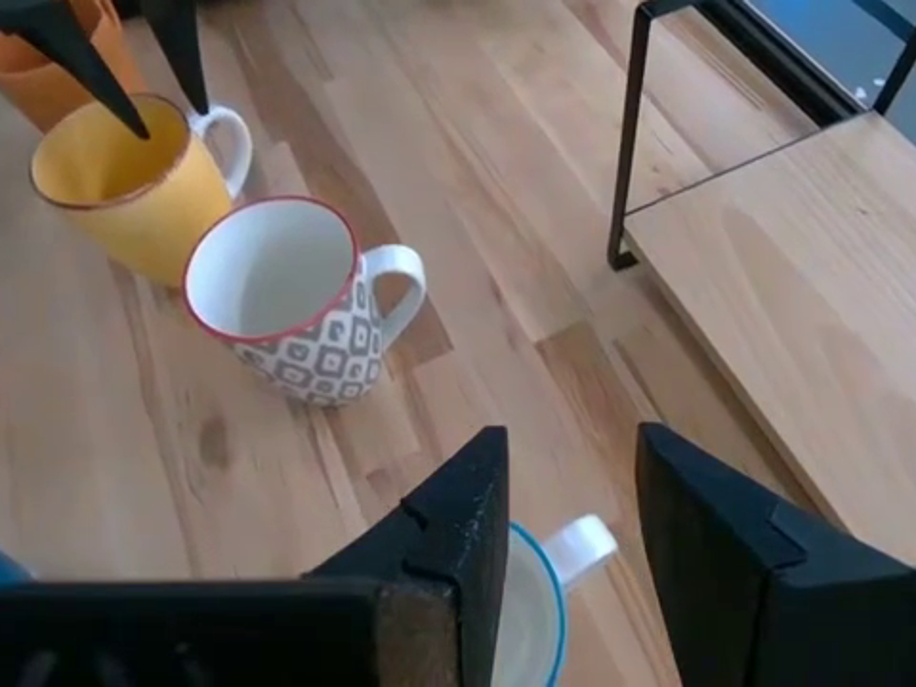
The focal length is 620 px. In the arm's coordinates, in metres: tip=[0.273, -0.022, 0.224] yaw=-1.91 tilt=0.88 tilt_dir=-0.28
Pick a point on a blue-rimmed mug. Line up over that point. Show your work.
Blue-rimmed mug: pixel (552, 563)
Going straight down, the gripper lands at: (570, 580)
Gap right in the picture ~ -0.006 m
Gap up in the picture ~ 0.006 m
Picture right, in the arm's axes = (cos(yaw), sin(yaw)) = (cos(-1.91), sin(-1.91)) = (-0.333, -0.943)
Picture up, in the arm's axes = (-sin(yaw), cos(yaw)) = (0.943, -0.333)
Move = gap right * picture right + gap up * picture up = -0.006 * (-0.333, -0.943) + 0.006 * (0.943, -0.333) = (0.008, 0.004) m
Goal = tip + move = (0.273, -0.022) + (0.008, 0.004) = (0.281, -0.018) m
Length of the move = sqrt(0.008**2 + 0.004**2) = 0.009 m
Lined up before moving (within 0.02 m)? 0.009 < 0.02, so yes
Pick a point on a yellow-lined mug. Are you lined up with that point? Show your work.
Yellow-lined mug: pixel (142, 191)
Going straight down, the gripper lands at: (570, 580)
Gap right in the picture ~ -0.217 m
Gap up in the picture ~ 0.192 m
Picture right, in the arm's axes = (cos(yaw), sin(yaw)) = (cos(-1.91), sin(-1.91)) = (-0.333, -0.943)
Picture up, in the arm's axes = (-sin(yaw), cos(yaw)) = (0.943, -0.333)
Move = gap right * picture right + gap up * picture up = -0.217 * (-0.333, -0.943) + 0.192 * (0.943, -0.333) = (0.253, 0.141) m
Goal = tip + move = (0.273, -0.022) + (0.253, 0.141) = (0.526, 0.119) m
Length of the move = sqrt(0.253**2 + 0.141**2) = 0.290 m
Lined up (within 0.02 m)? 0.290 >= 0.02, so no
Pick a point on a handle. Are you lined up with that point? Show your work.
Handle: pixel (392, 258)
Going straight down, the gripper lands at: (570, 580)
Gap right in the picture ~ -0.081 m
Gap up in the picture ~ 0.149 m
Picture right, in the arm's axes = (cos(yaw), sin(yaw)) = (cos(-1.91), sin(-1.91)) = (-0.333, -0.943)
Picture up, in the arm's axes = (-sin(yaw), cos(yaw)) = (0.943, -0.333)
Move = gap right * picture right + gap up * picture up = -0.081 * (-0.333, -0.943) + 0.149 * (0.943, -0.333) = (0.167, 0.027) m
Goal = tip + move = (0.273, -0.022) + (0.167, 0.027) = (0.440, 0.005) m
Length of the move = sqrt(0.167**2 + 0.027**2) = 0.169 m
Lined up (within 0.02 m)? 0.169 >= 0.02, so no
